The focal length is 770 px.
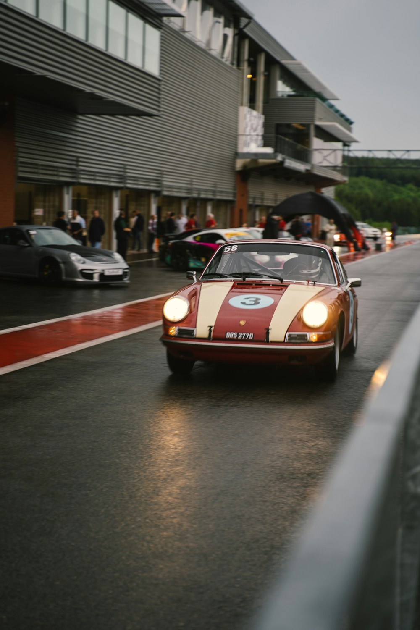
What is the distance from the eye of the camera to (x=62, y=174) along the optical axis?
24469mm

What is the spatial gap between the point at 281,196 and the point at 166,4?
29.0m

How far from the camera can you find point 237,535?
3586mm

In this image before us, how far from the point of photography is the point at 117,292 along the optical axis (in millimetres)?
15758

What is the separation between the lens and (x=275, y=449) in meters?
5.04

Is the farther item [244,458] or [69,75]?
[69,75]

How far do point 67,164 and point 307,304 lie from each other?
19.3 meters

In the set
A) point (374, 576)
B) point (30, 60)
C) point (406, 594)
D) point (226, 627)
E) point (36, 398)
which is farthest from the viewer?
point (30, 60)

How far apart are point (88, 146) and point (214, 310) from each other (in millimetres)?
20263

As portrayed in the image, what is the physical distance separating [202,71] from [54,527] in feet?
115

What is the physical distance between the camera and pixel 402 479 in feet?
7.66

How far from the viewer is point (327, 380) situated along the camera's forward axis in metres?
7.21

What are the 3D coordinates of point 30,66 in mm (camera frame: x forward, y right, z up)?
(18266, -4241, 5892)

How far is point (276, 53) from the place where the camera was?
49.8m

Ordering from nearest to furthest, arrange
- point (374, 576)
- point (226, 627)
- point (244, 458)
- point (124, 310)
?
1. point (374, 576)
2. point (226, 627)
3. point (244, 458)
4. point (124, 310)

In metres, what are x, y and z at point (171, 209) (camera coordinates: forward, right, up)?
(35.16, -1.73, 4.79)

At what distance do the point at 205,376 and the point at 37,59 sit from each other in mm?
13714

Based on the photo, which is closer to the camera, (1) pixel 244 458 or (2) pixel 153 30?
(1) pixel 244 458

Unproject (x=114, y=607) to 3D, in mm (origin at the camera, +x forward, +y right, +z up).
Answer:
(2861, -353, -1087)

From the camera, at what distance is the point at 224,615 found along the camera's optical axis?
279 cm

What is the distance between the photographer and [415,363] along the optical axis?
1.82 m

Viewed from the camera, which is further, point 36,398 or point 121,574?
point 36,398

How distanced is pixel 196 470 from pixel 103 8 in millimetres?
20817
